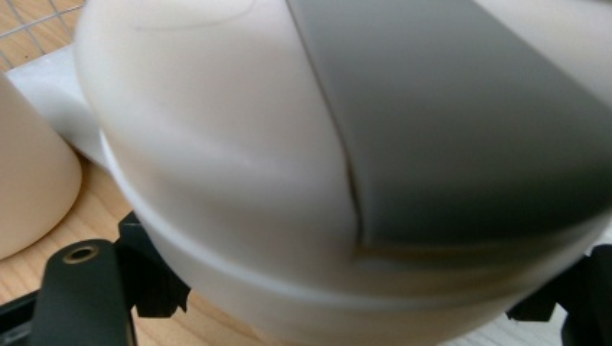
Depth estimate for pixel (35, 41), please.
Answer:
28.3 centimetres
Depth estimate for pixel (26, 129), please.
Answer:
14.7 centimetres
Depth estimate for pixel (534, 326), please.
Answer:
10.4 centimetres
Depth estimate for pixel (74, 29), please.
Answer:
31.3 centimetres
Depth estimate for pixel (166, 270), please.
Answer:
7.3 centimetres
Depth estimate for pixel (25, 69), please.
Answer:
24.0 centimetres
